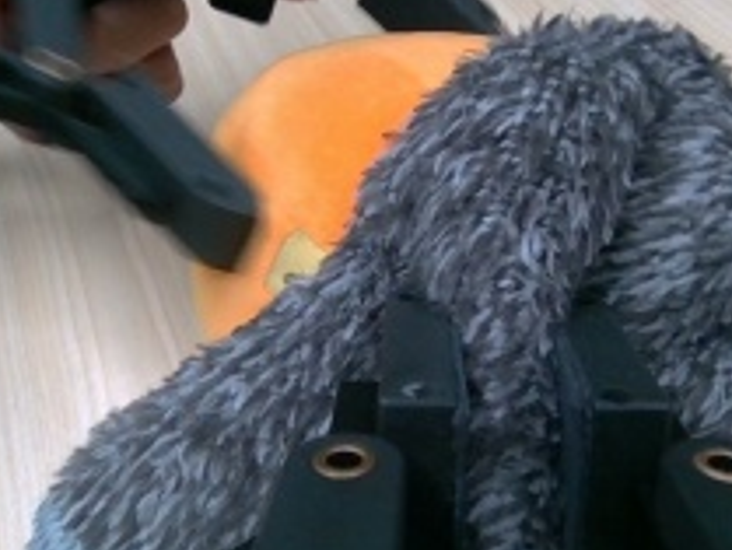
Tell me the distance between the spot at pixel 36,64 and the grey cloth at 579,215. No need to be exact.
107 millimeters
What's the distance from my viewpoint to the grey cloth at 579,215? No need to be exact.
88 millimeters
Say the depth of the spot at pixel 726,197. No need to be exact.
90 millimeters
Let me know the depth of the spot at pixel 537,299. No need to be exact.
85 millimeters
Is it the spot at pixel 537,296 or the spot at pixel 71,380 that's farther from the camera?
the spot at pixel 71,380
Estimate the distance from the camera to the spot at pixel 204,443. No need to be exact.
88 millimeters
